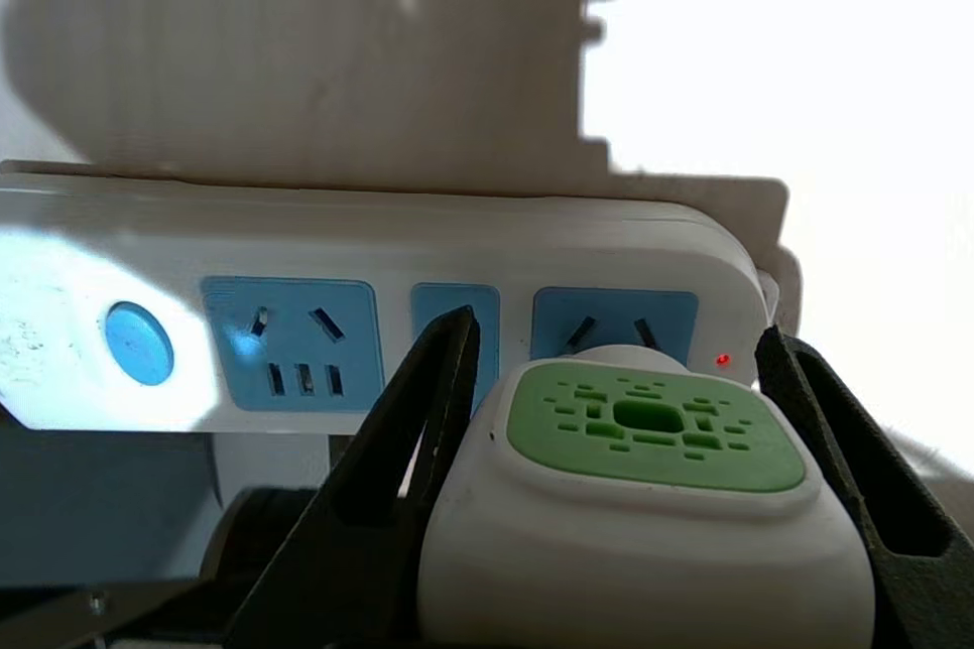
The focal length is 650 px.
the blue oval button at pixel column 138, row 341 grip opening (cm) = 1.9
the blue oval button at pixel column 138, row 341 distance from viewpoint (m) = 0.146
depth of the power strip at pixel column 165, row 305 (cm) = 14.2
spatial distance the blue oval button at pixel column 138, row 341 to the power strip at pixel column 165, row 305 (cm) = 1.2
